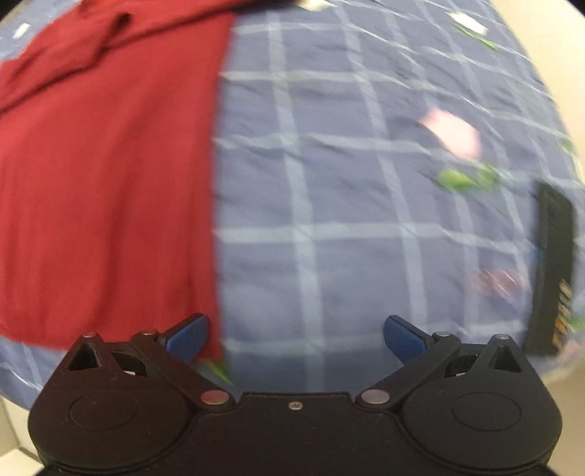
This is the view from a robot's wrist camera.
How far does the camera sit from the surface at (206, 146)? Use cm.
16.6
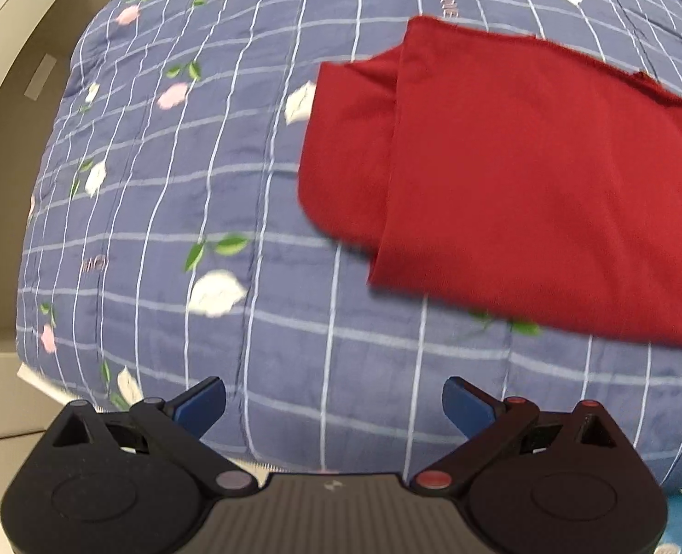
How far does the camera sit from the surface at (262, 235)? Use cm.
28.4
